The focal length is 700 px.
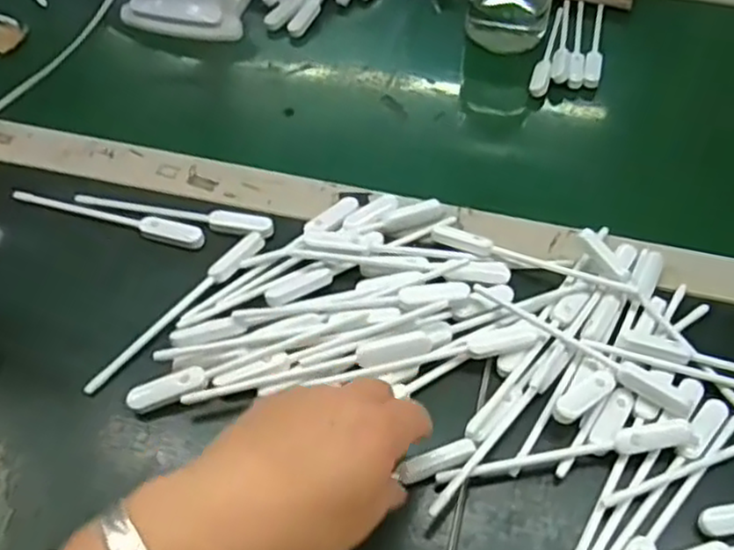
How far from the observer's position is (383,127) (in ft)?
1.974

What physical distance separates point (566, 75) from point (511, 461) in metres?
0.361

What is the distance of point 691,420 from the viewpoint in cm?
39.1

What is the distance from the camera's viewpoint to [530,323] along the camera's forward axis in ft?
1.416

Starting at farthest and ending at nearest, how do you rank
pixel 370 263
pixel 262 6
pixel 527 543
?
pixel 262 6, pixel 370 263, pixel 527 543

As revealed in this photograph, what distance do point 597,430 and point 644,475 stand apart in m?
0.035

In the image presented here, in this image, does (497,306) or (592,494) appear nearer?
(592,494)

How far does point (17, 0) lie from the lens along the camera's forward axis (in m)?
0.693

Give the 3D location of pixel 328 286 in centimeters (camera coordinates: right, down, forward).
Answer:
(-2.5, 0.8, 46.8)

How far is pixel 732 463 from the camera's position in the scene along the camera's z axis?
377 millimetres

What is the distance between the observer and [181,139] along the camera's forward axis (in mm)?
773

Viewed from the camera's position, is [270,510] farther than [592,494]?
No

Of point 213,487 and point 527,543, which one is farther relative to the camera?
point 527,543

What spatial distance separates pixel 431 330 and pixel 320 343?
0.220 feet

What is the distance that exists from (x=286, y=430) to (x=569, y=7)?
1.844ft

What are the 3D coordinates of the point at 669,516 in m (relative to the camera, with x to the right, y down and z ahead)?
(0.161, 0.129, 0.361)

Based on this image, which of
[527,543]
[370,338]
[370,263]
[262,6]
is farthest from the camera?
[262,6]

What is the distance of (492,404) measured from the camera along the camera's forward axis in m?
0.398

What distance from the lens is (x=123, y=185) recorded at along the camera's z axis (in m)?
0.532

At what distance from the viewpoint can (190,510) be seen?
0.862 feet

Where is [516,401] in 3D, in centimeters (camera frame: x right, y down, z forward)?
(8.7, 7.3, 40.0)

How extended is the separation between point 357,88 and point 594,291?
0.917 ft

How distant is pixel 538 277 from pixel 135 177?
0.302 metres
